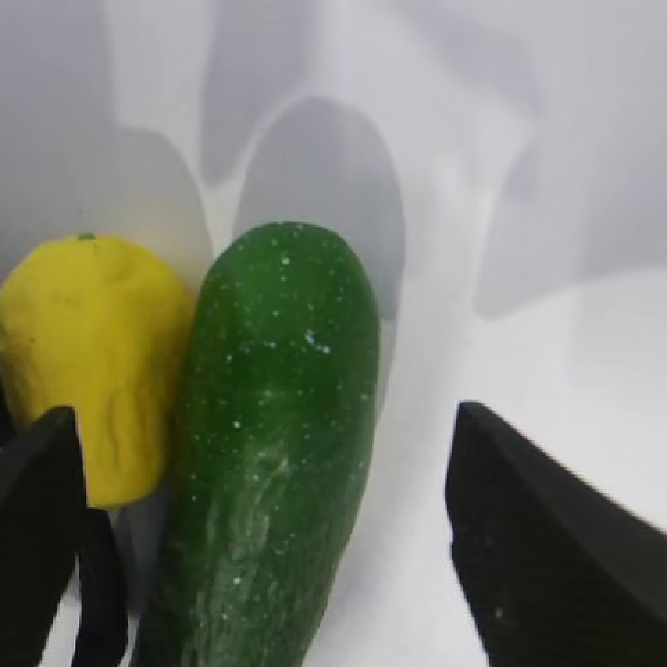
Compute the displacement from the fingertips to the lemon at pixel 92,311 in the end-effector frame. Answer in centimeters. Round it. left by 4; up by 1; forward by 4
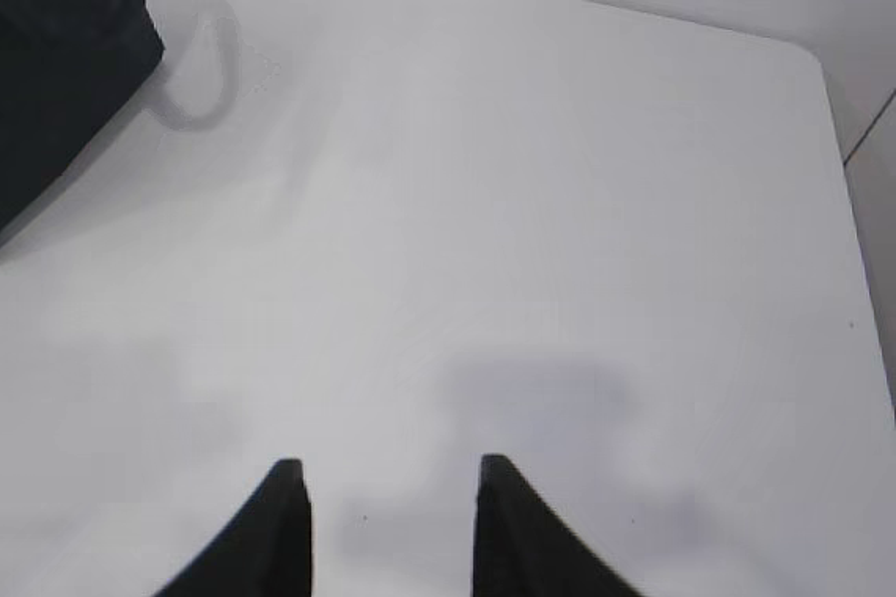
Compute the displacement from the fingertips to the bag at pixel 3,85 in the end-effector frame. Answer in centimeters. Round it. left by 19; up by 3; forward by 33
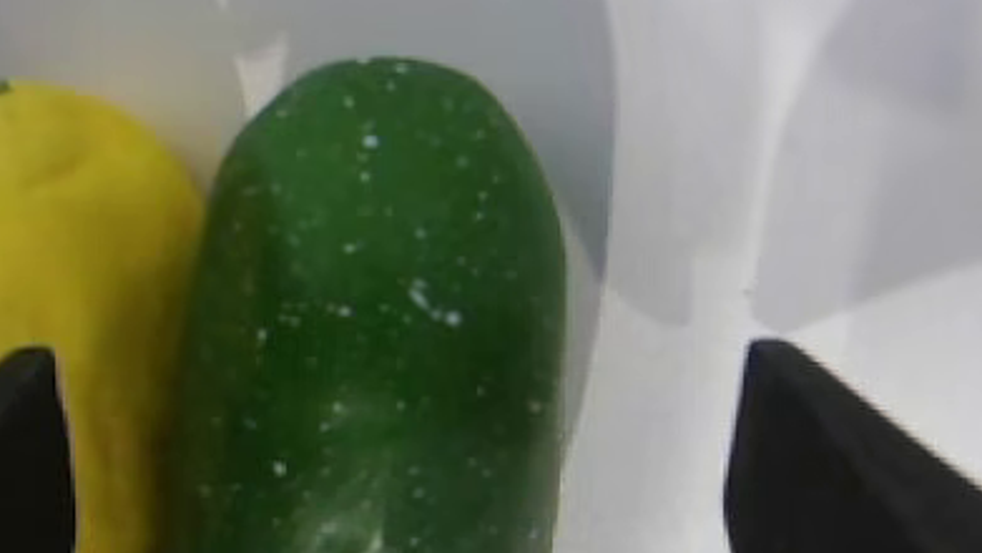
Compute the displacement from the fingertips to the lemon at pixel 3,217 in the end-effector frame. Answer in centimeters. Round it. left by 4; up by 1; forward by 3
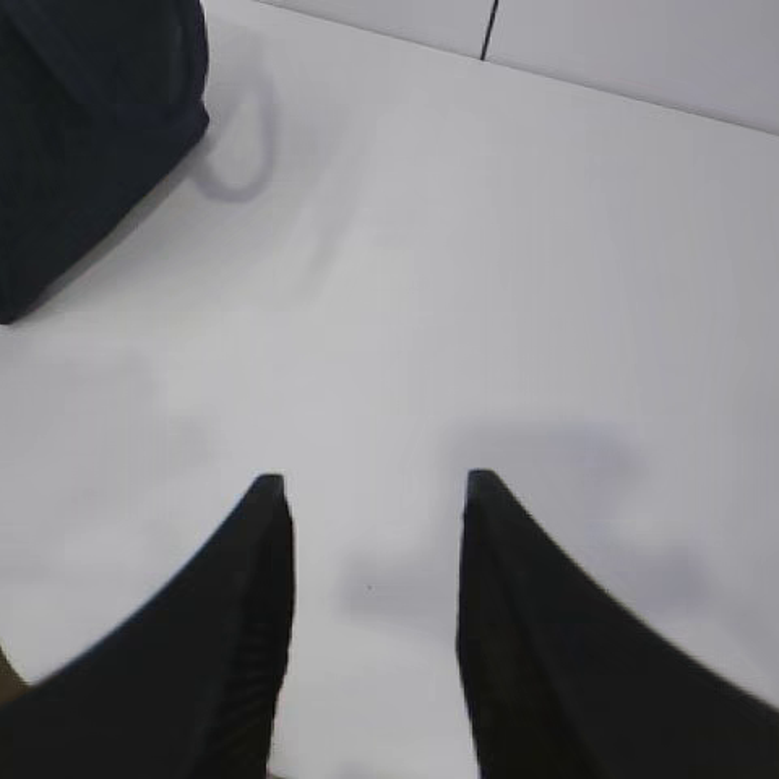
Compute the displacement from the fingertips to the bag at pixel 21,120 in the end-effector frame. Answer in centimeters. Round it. left by 17; up by 2; forward by 33
